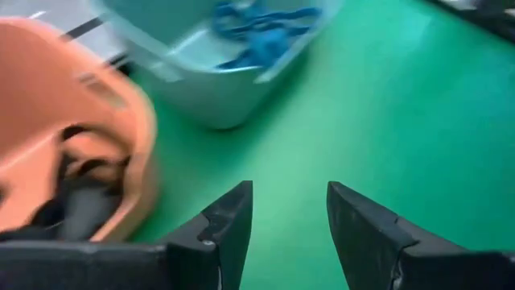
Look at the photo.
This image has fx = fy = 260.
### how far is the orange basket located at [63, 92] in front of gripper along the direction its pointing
about 15.4cm

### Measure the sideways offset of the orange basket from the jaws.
left 20.0cm

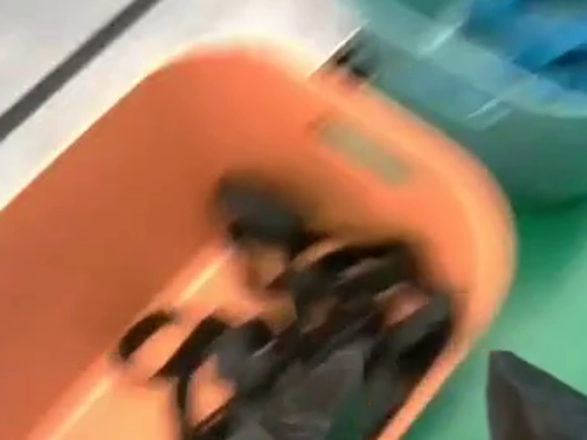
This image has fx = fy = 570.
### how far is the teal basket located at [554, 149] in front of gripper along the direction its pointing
about 18.4cm

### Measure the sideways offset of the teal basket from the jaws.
right 7.7cm

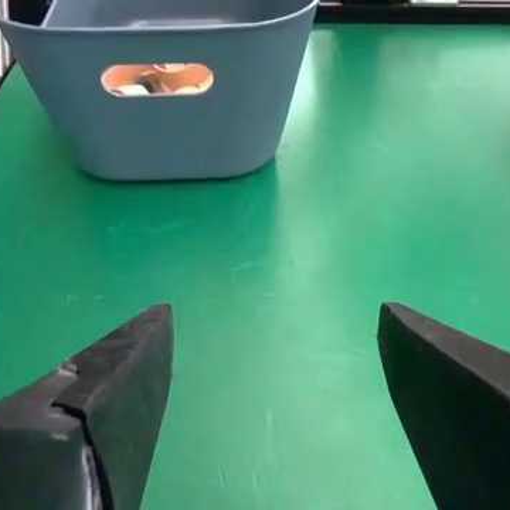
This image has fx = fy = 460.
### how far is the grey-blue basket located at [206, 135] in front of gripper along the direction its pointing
about 20.1cm

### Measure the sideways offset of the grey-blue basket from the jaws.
left 2.5cm

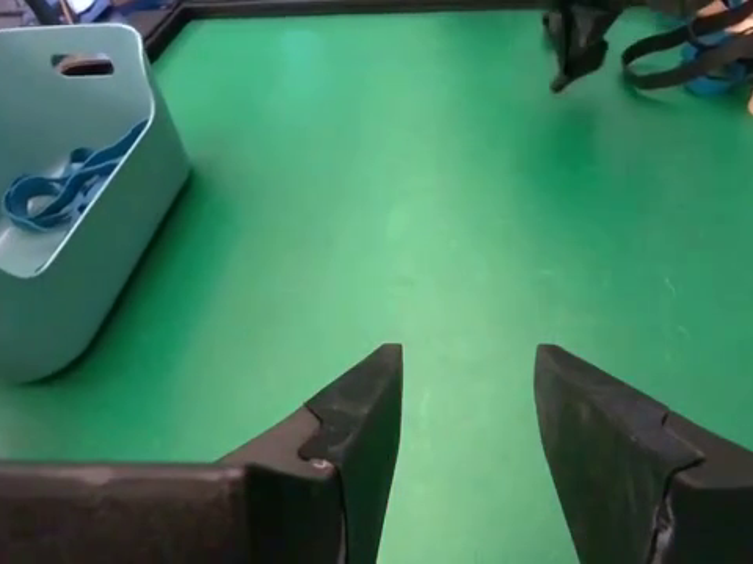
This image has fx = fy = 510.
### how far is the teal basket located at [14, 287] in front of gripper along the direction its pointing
about 17.3cm

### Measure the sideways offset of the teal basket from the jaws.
left 24.0cm

